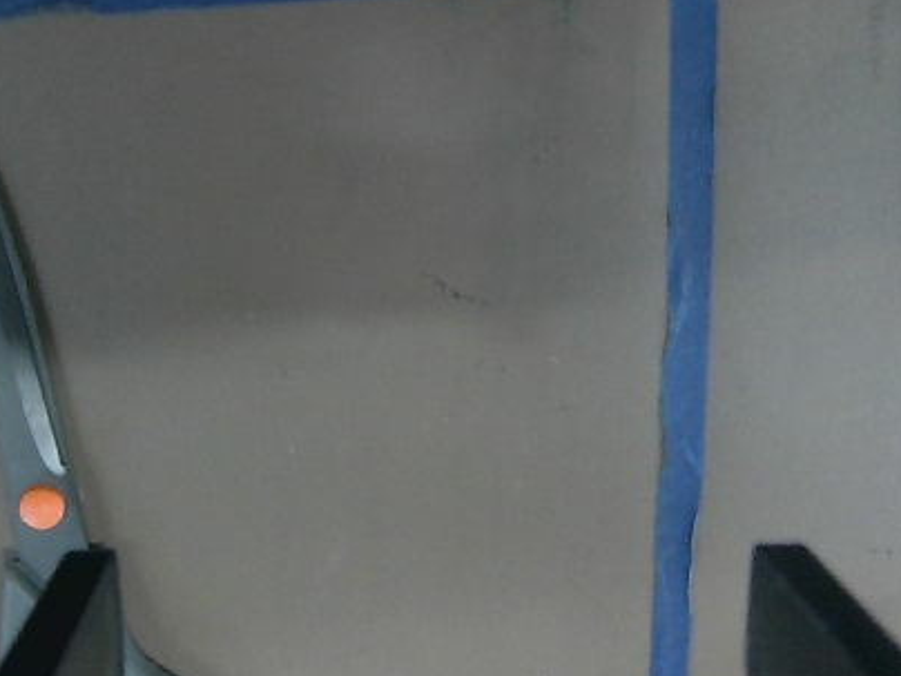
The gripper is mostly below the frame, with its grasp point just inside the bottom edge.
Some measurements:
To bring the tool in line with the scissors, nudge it left.
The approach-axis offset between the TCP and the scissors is 2.7 in.
